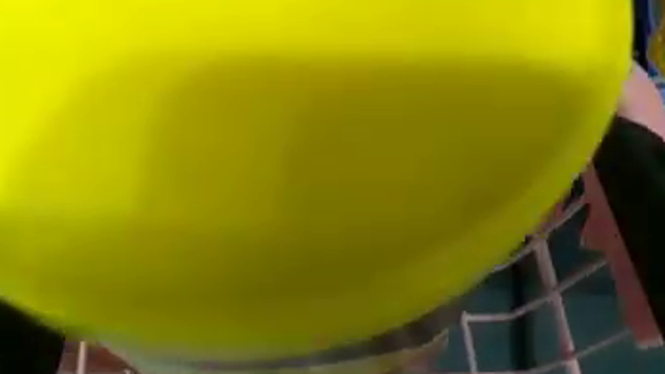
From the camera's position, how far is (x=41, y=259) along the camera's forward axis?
5.0 cm

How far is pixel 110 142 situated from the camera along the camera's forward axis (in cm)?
5.1

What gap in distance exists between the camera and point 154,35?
0.167 feet

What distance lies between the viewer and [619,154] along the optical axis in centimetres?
11.1

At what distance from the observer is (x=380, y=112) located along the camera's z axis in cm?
5.3

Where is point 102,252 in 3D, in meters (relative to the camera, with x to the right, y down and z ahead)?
(-0.019, 0.005, 0.051)

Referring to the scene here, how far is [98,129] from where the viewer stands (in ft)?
0.17

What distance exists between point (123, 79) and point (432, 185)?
0.088 ft

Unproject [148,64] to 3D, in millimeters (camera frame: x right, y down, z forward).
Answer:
(-15, -10, 50)

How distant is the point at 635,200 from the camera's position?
107 mm

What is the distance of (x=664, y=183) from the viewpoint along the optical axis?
0.10m

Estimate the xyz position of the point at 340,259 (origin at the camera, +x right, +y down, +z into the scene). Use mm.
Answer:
(1, 6, 51)

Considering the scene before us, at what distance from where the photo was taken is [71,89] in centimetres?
5.0
